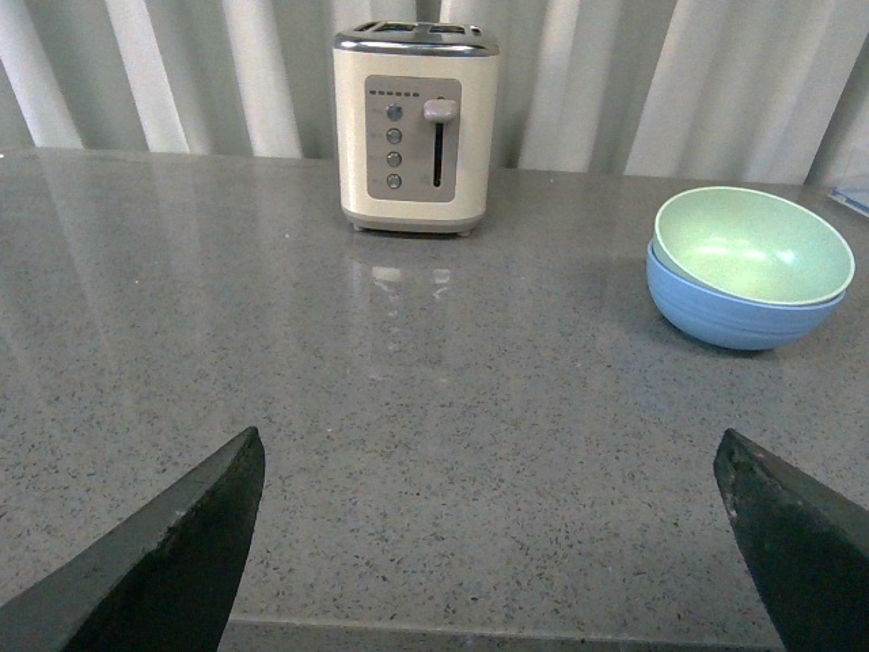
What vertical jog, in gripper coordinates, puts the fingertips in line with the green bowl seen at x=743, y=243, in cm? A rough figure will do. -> The up/down move of the end effector in its own frame that lines it up with the green bowl seen at x=743, y=243 is 9 cm down.
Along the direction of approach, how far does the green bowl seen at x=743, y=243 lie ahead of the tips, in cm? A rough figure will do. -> The approach-axis offset between the TCP and the green bowl seen at x=743, y=243 is 34 cm.
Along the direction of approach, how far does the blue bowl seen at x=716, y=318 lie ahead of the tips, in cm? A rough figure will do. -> The approach-axis offset between the TCP and the blue bowl seen at x=716, y=318 is 24 cm.
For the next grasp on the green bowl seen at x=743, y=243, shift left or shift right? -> The lateral correction needed for the green bowl seen at x=743, y=243 is to the right.
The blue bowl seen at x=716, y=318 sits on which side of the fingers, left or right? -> Relative to the end effector, the blue bowl seen at x=716, y=318 falls on the right.
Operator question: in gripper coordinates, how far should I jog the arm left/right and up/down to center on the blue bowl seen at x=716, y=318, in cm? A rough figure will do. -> The in-plane displacement from the gripper axis to the blue bowl seen at x=716, y=318 amounts to 18 cm right and 10 cm down.
